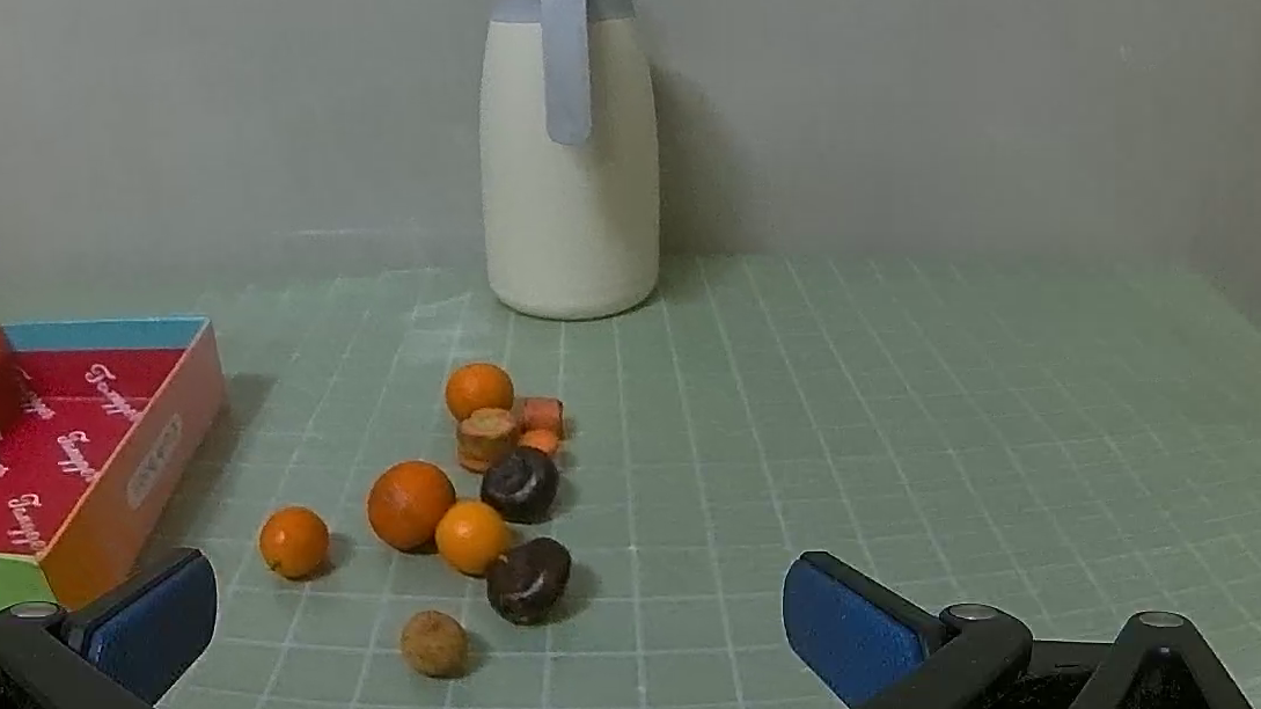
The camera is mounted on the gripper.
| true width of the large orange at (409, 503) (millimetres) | 35 |
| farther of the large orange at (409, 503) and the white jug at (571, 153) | white jug |
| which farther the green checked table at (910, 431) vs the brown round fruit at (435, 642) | green checked table |
